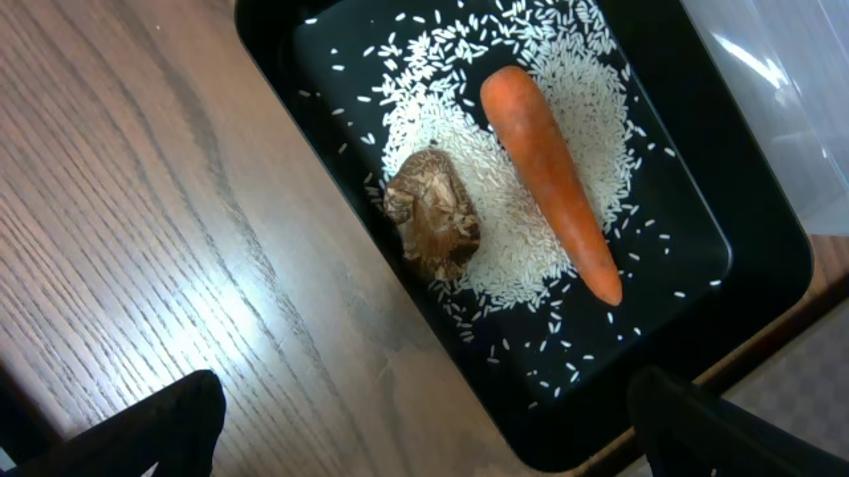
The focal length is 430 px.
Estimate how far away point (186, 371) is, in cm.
22.3
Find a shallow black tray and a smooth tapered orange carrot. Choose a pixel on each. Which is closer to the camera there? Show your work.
Shallow black tray: at (730, 223), depth ≈ 25.0 cm
Smooth tapered orange carrot: at (520, 117), depth ≈ 21.0 cm
Compare the depths: 21.0 < 25.0
Closer to the camera: smooth tapered orange carrot
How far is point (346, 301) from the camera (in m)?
0.23
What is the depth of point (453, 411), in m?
0.24
